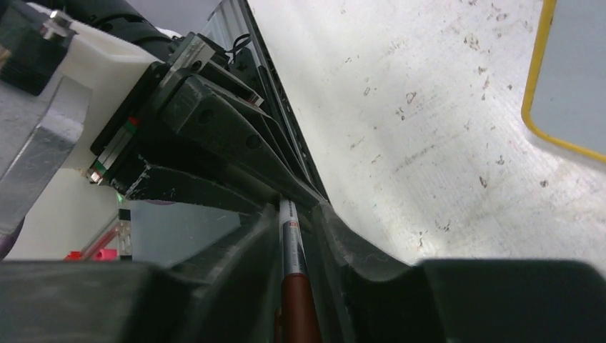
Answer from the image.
Comparing the spot at <325, 211> and the marker near <294, 300>, the more distant object is the spot at <325, 211>.
In terms of distance to the camera, between the spot at <444, 72> and the spot at <523, 201> the larger belongs to the spot at <444, 72>.
Between the spot at <159, 275> and the spot at <427, 131>, the one lying at greater depth is the spot at <427, 131>.
The spot at <159, 275> and the marker near <294, 300> are 2.7 in apart.
Looking through the camera, the spot at <408, 108> is about 13.7 in away.
